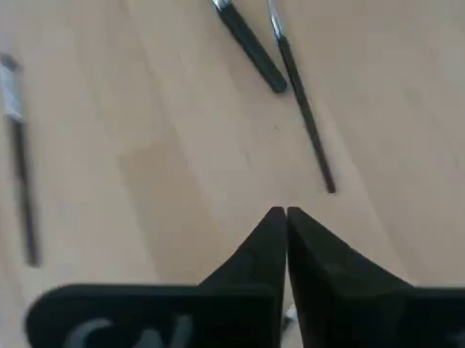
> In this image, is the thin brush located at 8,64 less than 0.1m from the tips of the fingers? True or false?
False.
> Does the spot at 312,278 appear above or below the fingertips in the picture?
Below.
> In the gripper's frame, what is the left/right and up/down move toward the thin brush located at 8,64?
0.195m left / 0.051m up.
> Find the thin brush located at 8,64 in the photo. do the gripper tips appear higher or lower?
Lower.
